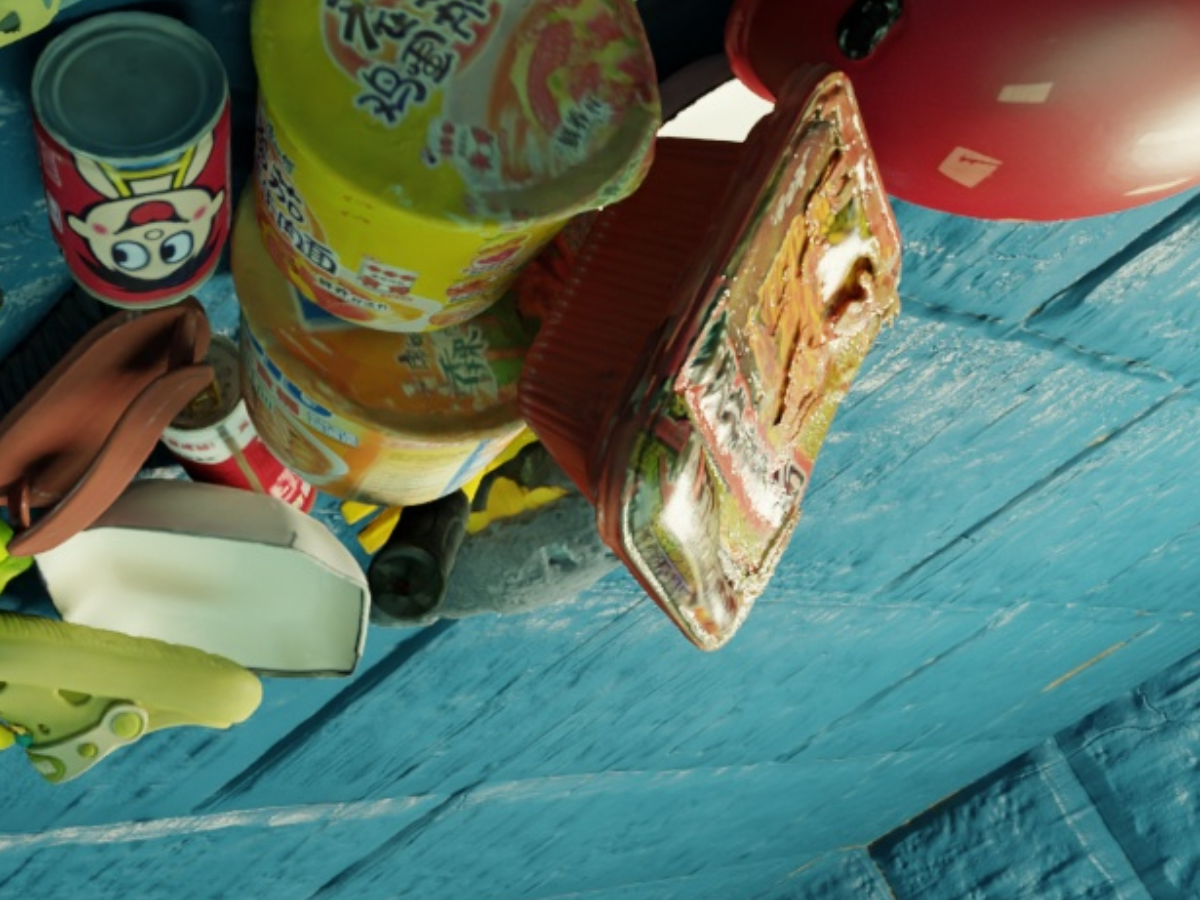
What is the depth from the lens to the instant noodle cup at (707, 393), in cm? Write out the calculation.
Opposite edges: (837, 71), (611, 553)
Real size across the view ≈ 19.3 cm
Apparent size = sqrt((837 - 611)^2 + (553 - 71)^2) = 532 px
Focal length ≈ 1790 px
Distance = focal length * real size / apparent size = 1790 * 19.3 / 532 = 64.9 cm
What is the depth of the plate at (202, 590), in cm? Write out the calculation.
Opposite edges: (37, 554), (364, 646)
Real size across the view ≈ 17.0 cm
Apparent size = sqrt((364 - 37)^2 + (646 - 554)^2) = 340 px
Distance = focal length * real size / apparent size = 1790 * 17.0 / 340 = 89.5 cm
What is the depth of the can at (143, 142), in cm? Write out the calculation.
Opposite edges: (124, 11), (139, 310)
Real size across the view ≈ 10.5 cm
Apparent size = sqrt((139 - 124)^2 + (310 - 11)^2) = 299 px
Distance = focal length * real size / apparent size = 1790 * 10.5 / 299 = 62.9 cm
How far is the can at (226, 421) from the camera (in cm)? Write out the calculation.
Opposite edges: (212, 335), (308, 513)
Real size across the view ≈ 9.4 cm
Apparent size = sqrt((308 - 212)^2 + (513 - 335)^2) = 202 px
Distance = focal length * real size / apparent size = 1790 * 9.4 / 202 = 83.3 cm
